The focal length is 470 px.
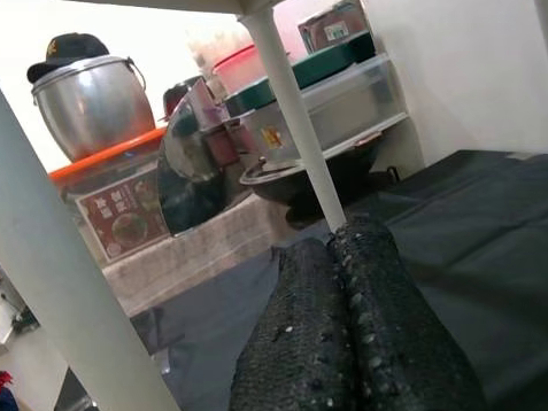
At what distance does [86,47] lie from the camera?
1312 mm

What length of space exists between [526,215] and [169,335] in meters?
0.527

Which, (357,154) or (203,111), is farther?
(203,111)

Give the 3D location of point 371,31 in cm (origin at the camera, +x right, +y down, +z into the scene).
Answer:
(21.9, -38.8, 103.3)

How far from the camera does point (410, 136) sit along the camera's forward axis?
1068 mm

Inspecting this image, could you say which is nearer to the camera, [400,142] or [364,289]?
[364,289]

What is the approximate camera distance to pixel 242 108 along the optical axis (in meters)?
1.026

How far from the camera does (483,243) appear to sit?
0.572m

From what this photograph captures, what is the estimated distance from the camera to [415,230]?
68.8cm

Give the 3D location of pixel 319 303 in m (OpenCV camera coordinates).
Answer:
(0.007, 0.015, 0.069)

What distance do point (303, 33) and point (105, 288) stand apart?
3.729ft

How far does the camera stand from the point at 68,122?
4.061 ft

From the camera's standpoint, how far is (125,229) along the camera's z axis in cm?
123.3

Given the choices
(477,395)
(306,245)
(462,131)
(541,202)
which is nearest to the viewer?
(477,395)

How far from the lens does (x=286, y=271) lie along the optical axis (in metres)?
0.084

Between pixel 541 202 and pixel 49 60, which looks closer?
pixel 541 202

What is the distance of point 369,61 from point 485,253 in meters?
0.596

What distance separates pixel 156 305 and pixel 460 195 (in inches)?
21.65

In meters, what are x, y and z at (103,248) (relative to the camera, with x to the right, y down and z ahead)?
(-0.437, 0.112, 1.223)

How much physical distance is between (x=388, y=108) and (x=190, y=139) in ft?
1.838

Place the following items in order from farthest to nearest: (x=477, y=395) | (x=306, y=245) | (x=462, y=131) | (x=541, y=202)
(x=462, y=131), (x=541, y=202), (x=306, y=245), (x=477, y=395)

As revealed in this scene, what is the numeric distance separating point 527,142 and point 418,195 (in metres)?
0.213

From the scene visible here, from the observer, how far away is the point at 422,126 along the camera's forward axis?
102.2 centimetres
